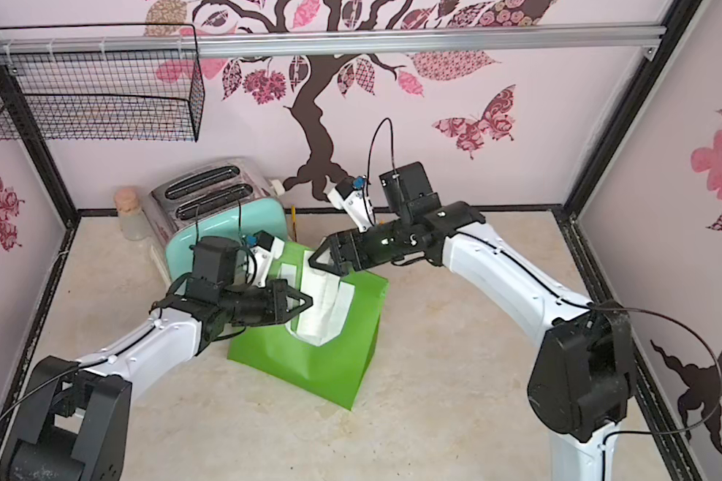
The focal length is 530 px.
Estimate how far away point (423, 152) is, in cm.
117.0
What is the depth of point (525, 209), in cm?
124.4
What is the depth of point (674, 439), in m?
0.946
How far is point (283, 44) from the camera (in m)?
0.938
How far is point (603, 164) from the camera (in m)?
1.146
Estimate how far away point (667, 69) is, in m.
0.972
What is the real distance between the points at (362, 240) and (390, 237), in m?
0.044
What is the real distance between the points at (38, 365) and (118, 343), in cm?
8.8
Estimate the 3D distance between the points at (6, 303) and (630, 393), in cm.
101.7
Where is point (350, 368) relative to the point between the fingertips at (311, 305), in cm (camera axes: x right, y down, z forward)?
6.3, 10.4, -0.9
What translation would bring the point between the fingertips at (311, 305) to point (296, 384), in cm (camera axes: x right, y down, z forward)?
-2.6, 13.7, 2.3
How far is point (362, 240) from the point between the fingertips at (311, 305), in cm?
14.7
